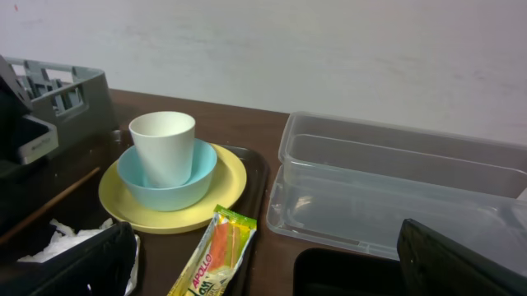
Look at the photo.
- If you push the snack wrapper sideways from its left side, as seen from the camera, does it move toward the gripper or away from the gripper?
= toward the gripper
- If this photo were mirrored horizontally, on which side of the gripper would the snack wrapper appear, left or right?
= right
